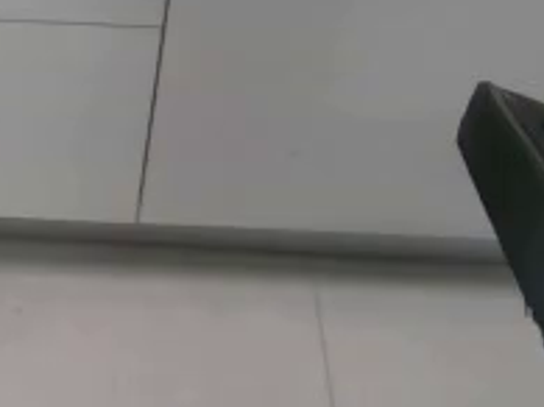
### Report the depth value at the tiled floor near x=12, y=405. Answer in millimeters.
751 mm

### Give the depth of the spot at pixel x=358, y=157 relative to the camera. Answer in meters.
0.722 m

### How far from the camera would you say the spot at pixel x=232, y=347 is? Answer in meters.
0.832 m

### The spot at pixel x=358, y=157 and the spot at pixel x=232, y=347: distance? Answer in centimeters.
21.9 cm

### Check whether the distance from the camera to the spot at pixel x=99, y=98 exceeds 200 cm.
no

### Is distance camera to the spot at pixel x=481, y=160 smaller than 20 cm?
yes

